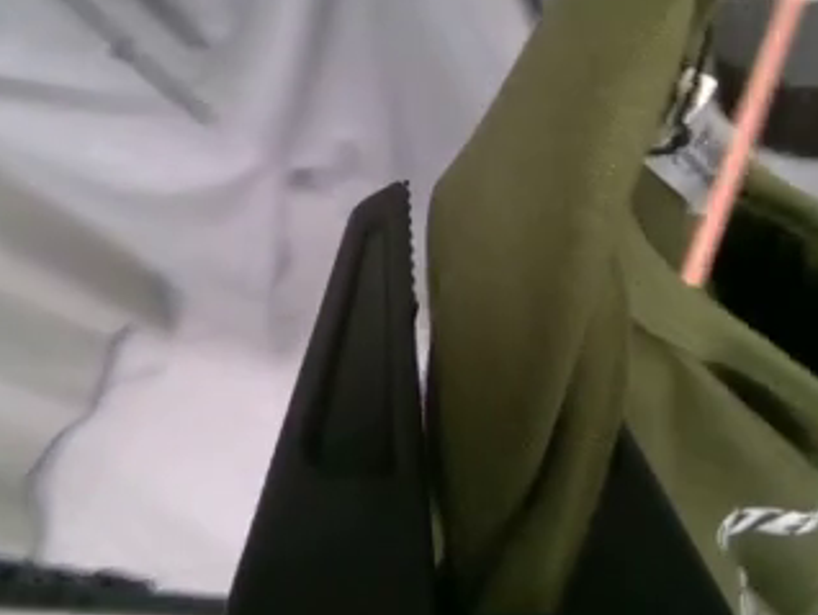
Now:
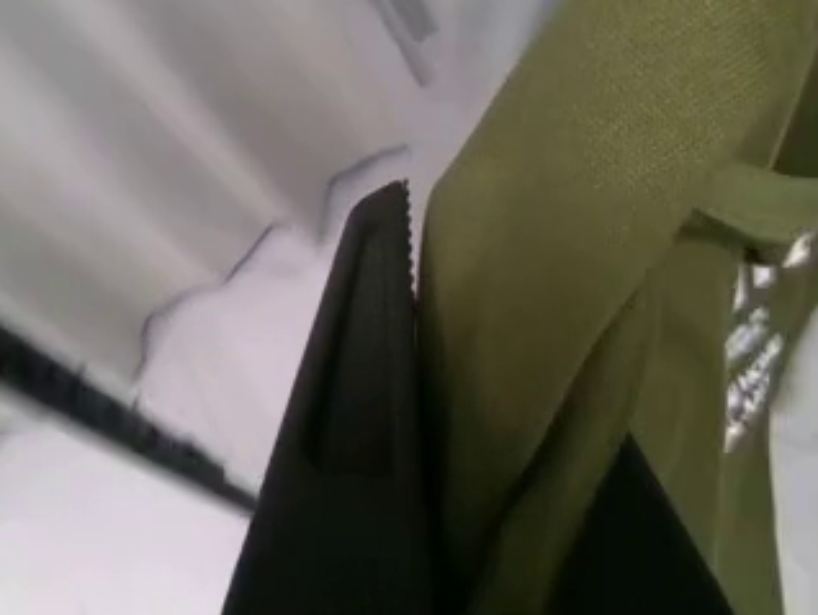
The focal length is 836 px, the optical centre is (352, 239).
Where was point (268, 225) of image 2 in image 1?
[113, 338]
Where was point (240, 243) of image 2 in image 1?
[92, 365]
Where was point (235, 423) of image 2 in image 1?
[155, 541]
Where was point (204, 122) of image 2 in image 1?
[8, 261]
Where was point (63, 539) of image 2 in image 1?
out of view
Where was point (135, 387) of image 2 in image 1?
[40, 552]
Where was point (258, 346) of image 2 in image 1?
[149, 456]
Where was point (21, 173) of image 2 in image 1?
out of view
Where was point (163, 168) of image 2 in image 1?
out of view
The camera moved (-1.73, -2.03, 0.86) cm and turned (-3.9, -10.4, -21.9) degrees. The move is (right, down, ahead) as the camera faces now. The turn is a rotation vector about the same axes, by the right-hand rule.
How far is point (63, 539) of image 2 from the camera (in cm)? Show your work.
In image 1: out of view, so can't triangulate
Estimated depth ≈ 139.5 cm
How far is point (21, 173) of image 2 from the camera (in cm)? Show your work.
In image 1: out of view, so can't triangulate
Estimated depth ≈ 124.9 cm
